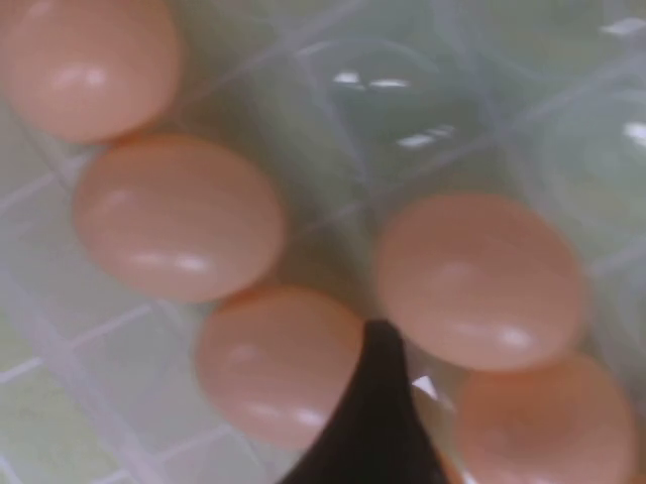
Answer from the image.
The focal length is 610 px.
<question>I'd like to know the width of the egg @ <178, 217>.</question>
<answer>Approximately 2.1 in.</answer>
